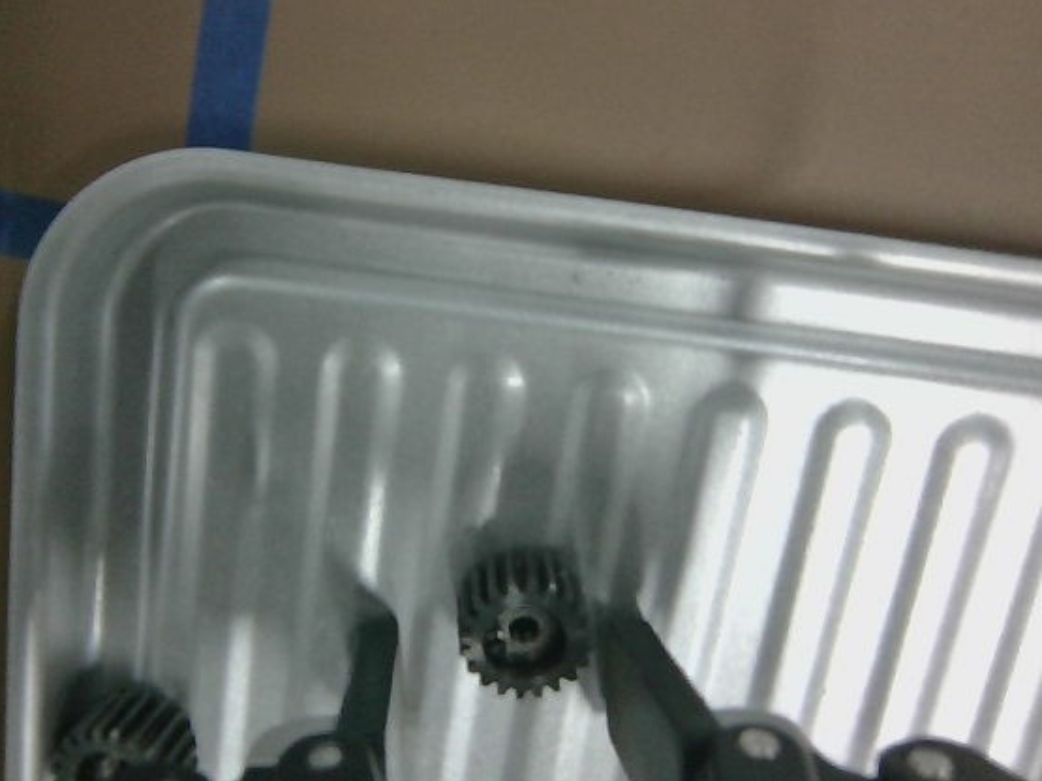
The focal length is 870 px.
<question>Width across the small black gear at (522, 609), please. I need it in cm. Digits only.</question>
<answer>2.1</answer>
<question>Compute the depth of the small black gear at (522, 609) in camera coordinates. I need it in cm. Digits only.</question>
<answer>13.9</answer>
